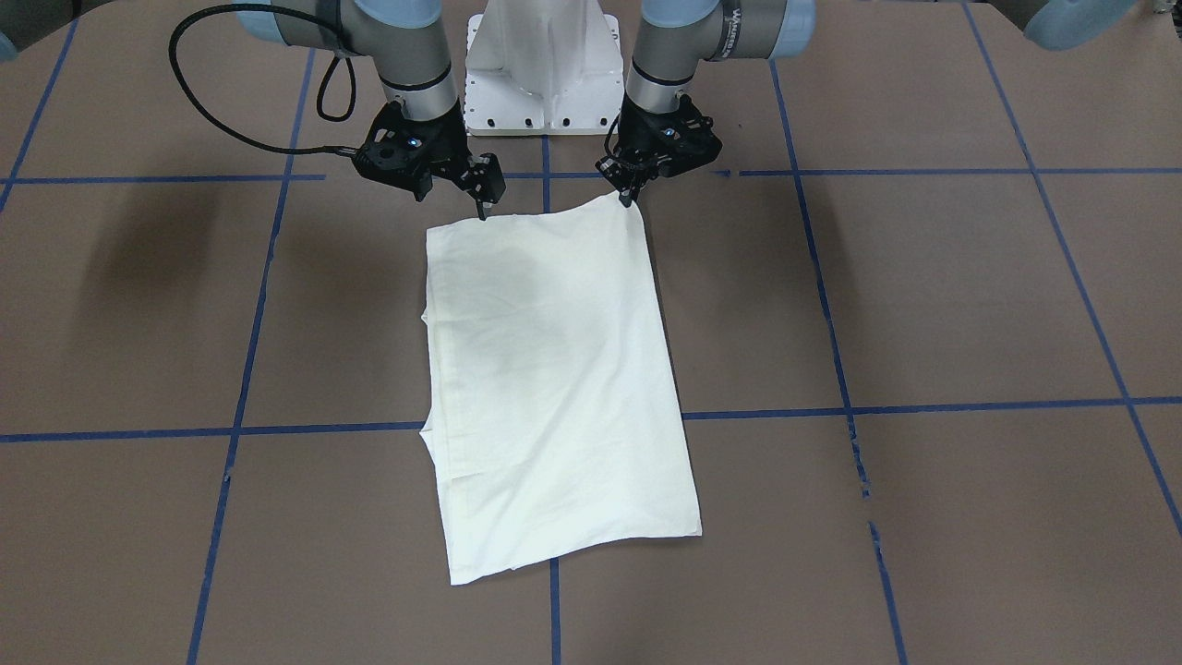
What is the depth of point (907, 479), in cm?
82.0
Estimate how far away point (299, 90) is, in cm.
105.2
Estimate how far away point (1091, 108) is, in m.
1.124
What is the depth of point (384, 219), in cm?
96.1
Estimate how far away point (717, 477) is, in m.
0.812
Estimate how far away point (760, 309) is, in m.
0.920
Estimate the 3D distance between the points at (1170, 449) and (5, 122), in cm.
175.5
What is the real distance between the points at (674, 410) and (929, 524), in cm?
34.7
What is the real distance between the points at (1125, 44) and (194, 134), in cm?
165.2
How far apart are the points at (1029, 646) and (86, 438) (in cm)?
117.1
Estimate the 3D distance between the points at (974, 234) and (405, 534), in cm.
94.3
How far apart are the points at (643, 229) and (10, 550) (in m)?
0.871
